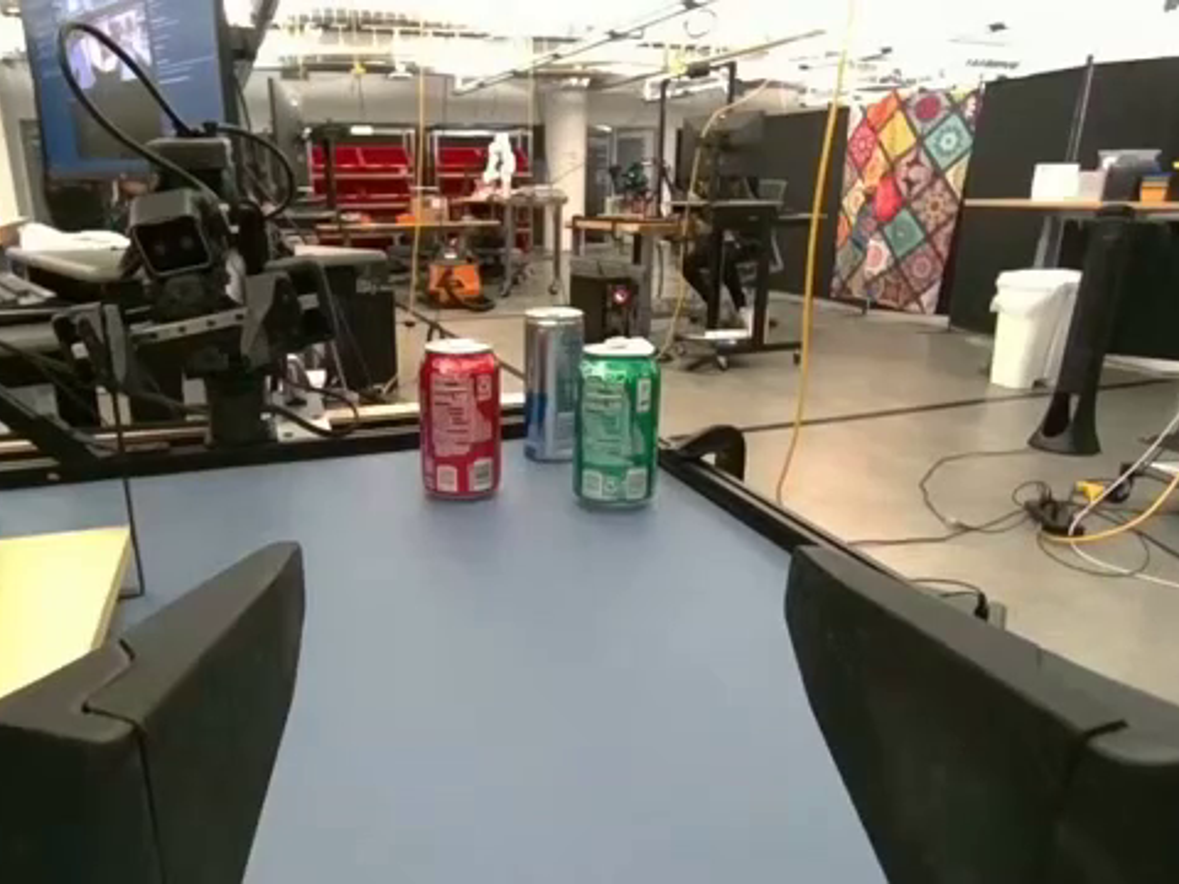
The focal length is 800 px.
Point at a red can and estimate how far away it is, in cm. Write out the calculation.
Position in the image: (460, 372)
Edge pixels: (460, 340), (460, 497)
Apparent size = 497 − 340 = 157 px
Physical size ≈ 12.8 cm
Distance = focal length × physical size ÷ apparent size = 800 × 12.8 ÷ 157 = 65.2 cm
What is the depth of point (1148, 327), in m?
3.88
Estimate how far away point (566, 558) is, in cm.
55.7
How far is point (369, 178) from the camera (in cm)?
490.0
